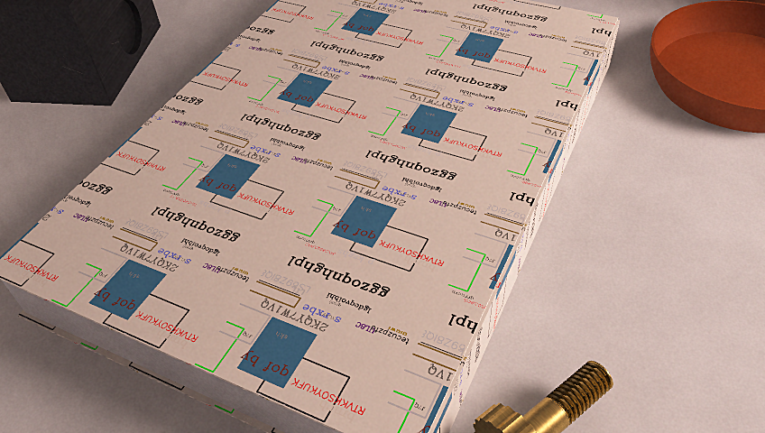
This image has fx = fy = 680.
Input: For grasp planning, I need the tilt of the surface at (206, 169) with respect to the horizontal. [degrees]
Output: 0°
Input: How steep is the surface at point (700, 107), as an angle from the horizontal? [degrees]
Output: 72°
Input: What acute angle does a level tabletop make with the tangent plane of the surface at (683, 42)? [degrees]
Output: 2°
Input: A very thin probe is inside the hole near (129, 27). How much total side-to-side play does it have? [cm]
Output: 2.5 centimeters
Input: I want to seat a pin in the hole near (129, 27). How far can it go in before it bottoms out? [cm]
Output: 0.3 centimeters
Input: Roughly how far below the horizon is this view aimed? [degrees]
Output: 47°
